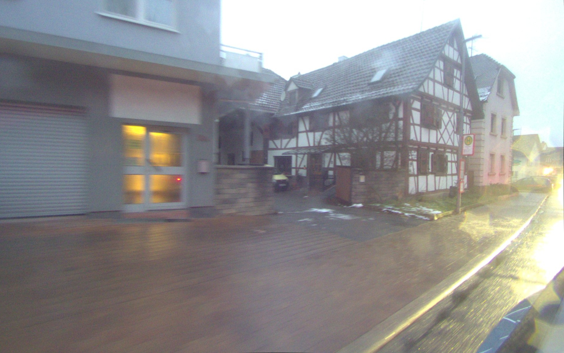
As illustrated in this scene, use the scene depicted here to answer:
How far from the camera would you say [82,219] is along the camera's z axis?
615cm

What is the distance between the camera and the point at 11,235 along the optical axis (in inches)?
192

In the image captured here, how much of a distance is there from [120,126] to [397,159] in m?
11.3

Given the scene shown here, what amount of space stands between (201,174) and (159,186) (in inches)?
40.2

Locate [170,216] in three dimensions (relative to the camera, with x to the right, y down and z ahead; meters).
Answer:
(-2.58, 1.01, 7.02)

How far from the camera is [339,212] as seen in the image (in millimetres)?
9315

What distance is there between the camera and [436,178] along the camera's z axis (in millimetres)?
14803

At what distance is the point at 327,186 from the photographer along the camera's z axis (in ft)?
55.2

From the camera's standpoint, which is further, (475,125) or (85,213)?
(475,125)

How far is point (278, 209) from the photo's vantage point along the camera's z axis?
957cm

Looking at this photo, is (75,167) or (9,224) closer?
(9,224)

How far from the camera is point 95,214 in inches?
247

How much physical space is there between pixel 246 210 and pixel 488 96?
1795cm

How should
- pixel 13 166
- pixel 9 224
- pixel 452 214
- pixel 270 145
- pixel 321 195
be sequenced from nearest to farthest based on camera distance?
pixel 9 224 → pixel 13 166 → pixel 452 214 → pixel 321 195 → pixel 270 145

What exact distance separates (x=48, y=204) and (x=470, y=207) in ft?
47.3

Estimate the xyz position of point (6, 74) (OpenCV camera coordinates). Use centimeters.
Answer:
(-514, -180, 553)

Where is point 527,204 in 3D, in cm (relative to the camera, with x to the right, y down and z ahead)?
(1368, 163, 1601)

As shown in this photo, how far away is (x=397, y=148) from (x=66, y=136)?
12153mm

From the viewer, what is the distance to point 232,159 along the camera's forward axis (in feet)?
86.1

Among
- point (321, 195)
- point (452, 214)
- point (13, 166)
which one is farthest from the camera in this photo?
point (321, 195)

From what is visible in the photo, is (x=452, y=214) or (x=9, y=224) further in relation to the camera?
(x=452, y=214)

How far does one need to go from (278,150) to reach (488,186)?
14.0m

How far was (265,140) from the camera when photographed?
21112mm
